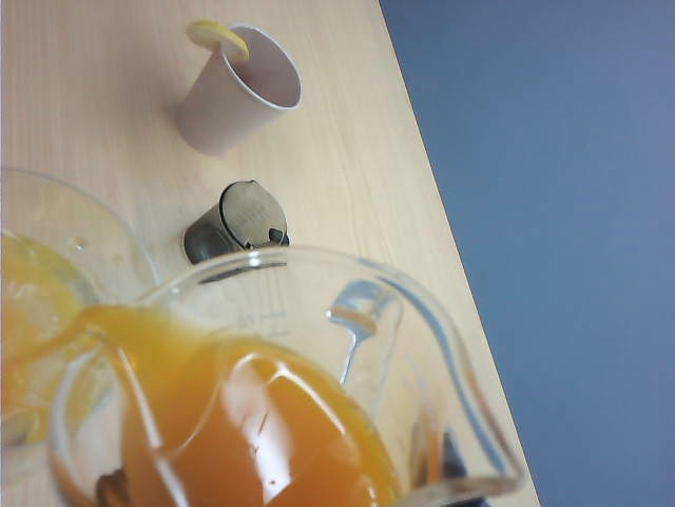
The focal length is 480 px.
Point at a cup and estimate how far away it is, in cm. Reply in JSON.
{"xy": [233, 97], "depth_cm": 36.1}
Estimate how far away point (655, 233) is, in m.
0.521
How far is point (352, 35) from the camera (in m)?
0.708
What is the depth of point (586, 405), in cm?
56.0
